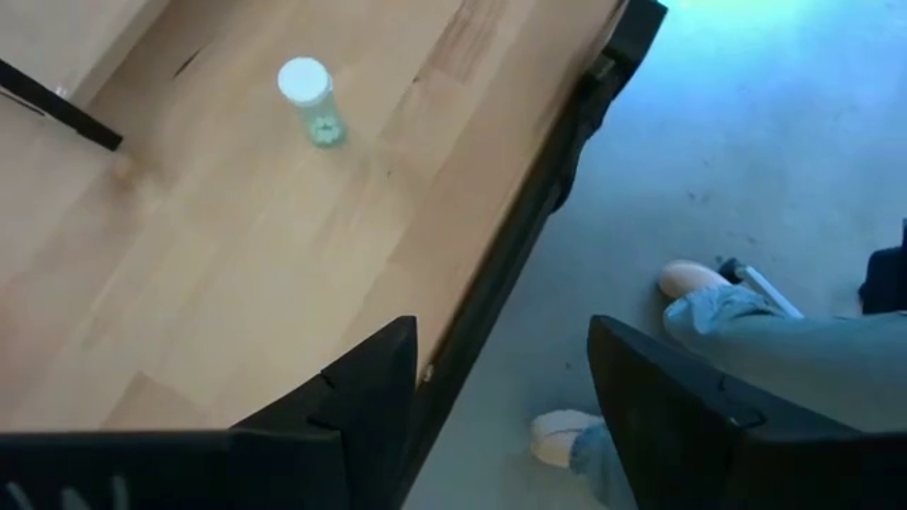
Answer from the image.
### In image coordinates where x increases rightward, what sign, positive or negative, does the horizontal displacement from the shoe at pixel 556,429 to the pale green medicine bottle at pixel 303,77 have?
Negative.

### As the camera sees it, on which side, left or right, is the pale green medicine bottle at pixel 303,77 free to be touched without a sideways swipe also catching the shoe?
Left.

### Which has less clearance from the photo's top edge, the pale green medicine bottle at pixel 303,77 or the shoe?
The pale green medicine bottle.

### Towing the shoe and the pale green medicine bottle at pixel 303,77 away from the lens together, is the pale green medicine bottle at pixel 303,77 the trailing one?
Yes.

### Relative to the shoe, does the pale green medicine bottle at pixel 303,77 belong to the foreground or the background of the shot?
The foreground.

